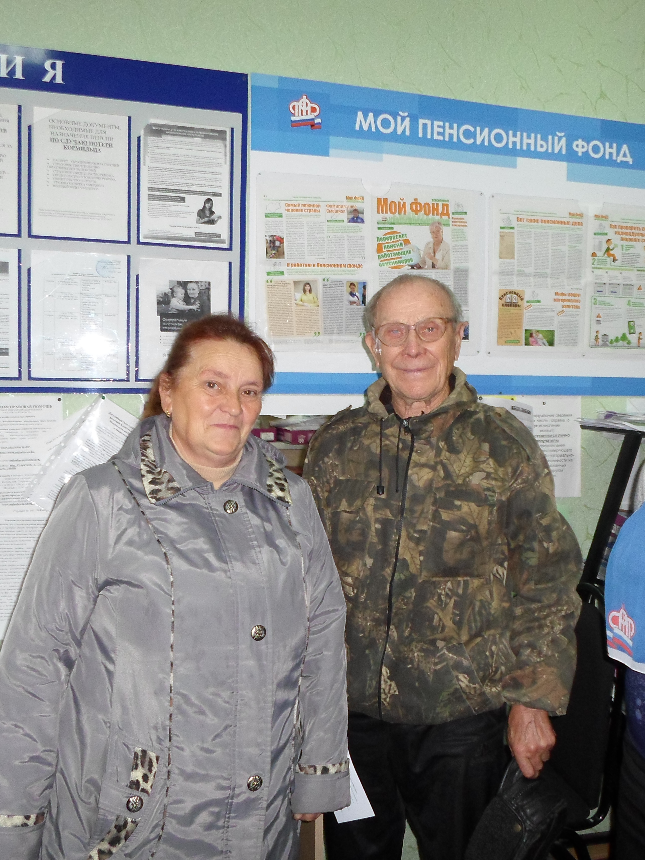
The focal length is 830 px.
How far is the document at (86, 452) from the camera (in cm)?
200.5
